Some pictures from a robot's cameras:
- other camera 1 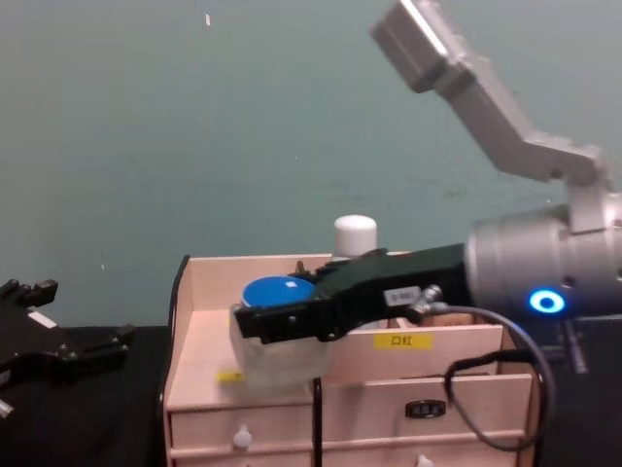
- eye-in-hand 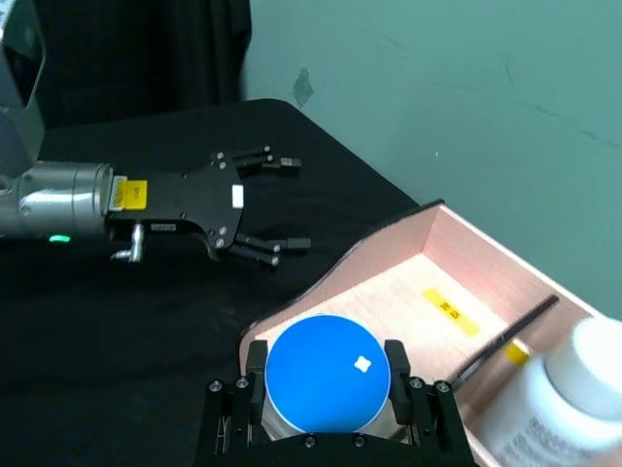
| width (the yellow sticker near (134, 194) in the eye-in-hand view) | 0.9 inches. |
